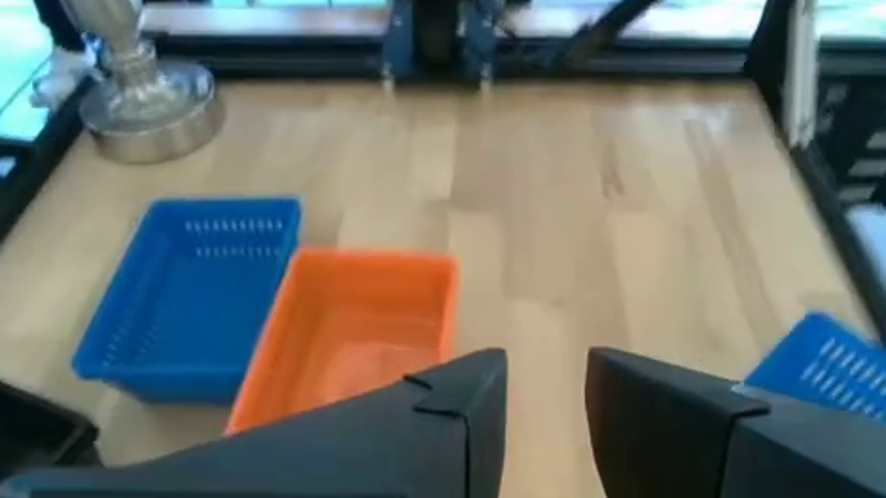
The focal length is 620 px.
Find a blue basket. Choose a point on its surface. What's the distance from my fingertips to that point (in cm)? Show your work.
Where the fingertips would meet: at (548, 380), depth ≈ 11.0 cm
Blue basket: at (173, 332), depth ≈ 44.9 cm
Forward = object depth − fingertip depth = 44.9 − 11.0 = 33.9 cm
Right of the fingertips ≈ -24.4 cm
Down from the fingertips ≈ 2.5 cm
Total distance = √(forward² + right² + down²) = √(33.9² + (-24.4)² + 2.5²) = 41.8 cm
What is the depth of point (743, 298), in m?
0.502
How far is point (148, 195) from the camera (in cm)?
57.1
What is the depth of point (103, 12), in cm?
54.0
